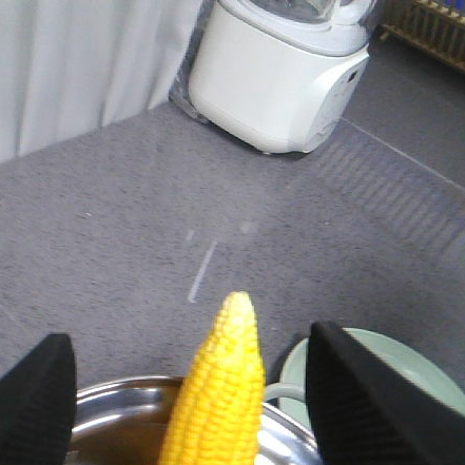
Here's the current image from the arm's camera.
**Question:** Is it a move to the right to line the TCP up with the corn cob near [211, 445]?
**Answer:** Yes

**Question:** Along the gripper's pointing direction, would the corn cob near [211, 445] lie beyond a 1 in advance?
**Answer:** Yes

